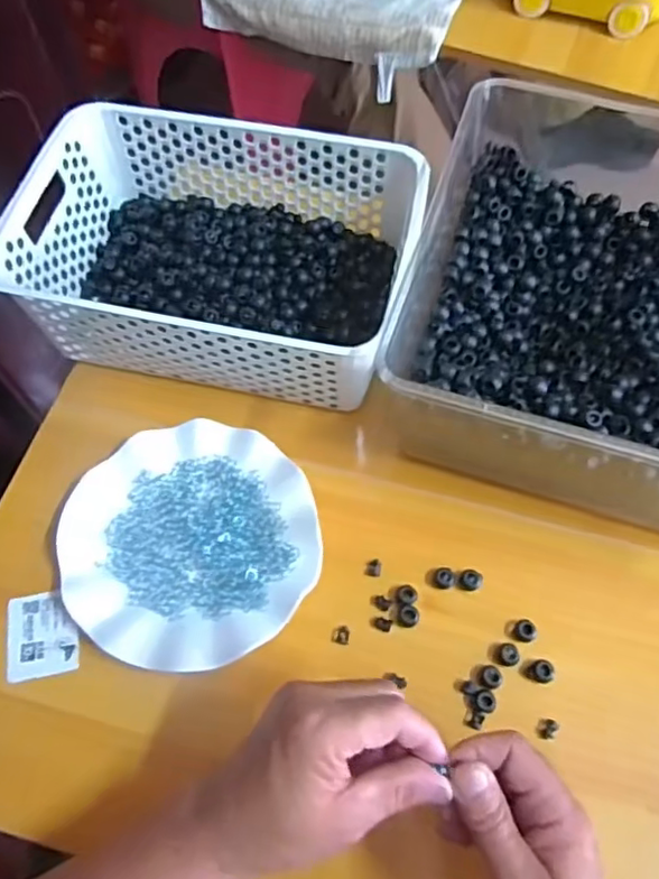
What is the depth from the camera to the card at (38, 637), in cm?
48.0
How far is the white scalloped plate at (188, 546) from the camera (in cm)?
49.6
